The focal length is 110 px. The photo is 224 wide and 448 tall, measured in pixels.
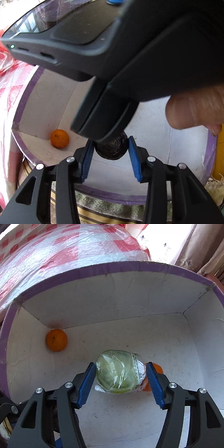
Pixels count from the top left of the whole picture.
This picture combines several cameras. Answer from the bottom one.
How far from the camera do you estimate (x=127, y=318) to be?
19.4 centimetres

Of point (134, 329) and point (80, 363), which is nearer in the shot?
point (80, 363)

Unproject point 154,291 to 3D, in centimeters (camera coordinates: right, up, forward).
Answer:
(6.0, 6.5, 13.6)

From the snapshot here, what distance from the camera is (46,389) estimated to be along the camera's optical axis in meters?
0.124

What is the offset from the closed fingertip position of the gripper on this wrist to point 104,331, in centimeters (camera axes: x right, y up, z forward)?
(-2.6, 4.7, 5.8)

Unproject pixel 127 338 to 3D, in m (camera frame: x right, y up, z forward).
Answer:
(0.027, -0.004, 0.182)

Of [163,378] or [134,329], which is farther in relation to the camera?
[134,329]

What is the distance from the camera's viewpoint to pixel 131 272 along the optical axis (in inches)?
4.04

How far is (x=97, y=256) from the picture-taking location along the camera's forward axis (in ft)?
0.325

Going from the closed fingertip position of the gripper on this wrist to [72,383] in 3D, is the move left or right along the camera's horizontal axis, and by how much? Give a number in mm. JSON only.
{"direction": "left", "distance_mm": 45}

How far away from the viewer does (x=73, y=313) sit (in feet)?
0.486

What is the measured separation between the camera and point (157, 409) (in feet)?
0.461

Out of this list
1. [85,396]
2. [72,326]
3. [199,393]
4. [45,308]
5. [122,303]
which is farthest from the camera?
[72,326]

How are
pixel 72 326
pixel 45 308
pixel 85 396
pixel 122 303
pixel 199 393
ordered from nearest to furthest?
pixel 199 393 → pixel 85 396 → pixel 45 308 → pixel 122 303 → pixel 72 326

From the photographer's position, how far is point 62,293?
0.106 metres

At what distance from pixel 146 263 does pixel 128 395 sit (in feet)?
0.612

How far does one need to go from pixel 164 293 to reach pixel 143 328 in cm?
7.5

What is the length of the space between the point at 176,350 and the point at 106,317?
146 mm

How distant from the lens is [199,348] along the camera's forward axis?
6.53 inches

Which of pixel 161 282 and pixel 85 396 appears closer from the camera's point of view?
pixel 85 396

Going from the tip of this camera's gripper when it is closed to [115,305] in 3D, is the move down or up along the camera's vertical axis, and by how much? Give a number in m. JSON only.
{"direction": "up", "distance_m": 0.085}

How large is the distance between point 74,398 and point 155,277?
152mm

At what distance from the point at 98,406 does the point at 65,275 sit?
18.6 cm

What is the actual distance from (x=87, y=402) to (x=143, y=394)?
0.310 ft

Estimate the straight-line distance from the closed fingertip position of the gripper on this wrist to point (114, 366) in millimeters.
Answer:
23

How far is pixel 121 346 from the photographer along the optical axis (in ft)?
0.582

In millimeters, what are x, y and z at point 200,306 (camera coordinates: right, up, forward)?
(168, 59, 146)
